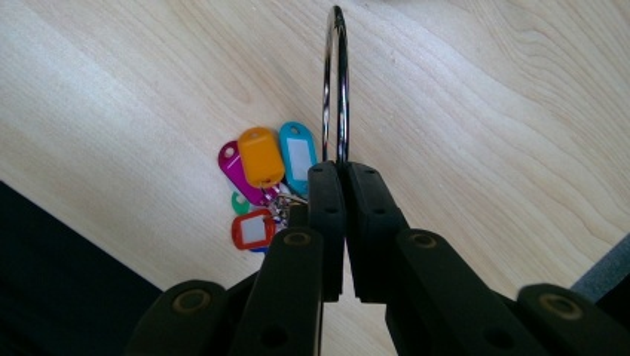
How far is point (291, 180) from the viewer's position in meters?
0.197

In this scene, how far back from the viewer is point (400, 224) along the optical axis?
79 millimetres

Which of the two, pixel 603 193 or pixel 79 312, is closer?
pixel 79 312

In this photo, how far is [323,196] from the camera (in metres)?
0.088

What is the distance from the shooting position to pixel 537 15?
20.7 cm

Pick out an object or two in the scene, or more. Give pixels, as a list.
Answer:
- large metal key ring [336,89]

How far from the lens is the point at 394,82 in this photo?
206 mm

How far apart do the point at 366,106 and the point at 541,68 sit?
12.3 cm

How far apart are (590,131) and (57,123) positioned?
1.159 ft

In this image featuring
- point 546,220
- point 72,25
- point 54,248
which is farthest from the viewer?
point 546,220

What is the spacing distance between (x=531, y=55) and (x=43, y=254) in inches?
13.52

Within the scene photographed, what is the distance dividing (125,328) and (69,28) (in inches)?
7.63

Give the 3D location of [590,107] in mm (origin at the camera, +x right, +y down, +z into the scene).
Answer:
(195, -50, 226)

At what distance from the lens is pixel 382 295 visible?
0.081 m

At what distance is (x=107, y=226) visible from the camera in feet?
0.677

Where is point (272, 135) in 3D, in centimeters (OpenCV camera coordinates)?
(-2.6, -2.7, 20.5)

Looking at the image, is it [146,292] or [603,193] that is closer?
[146,292]

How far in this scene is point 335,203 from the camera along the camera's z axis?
0.084 meters
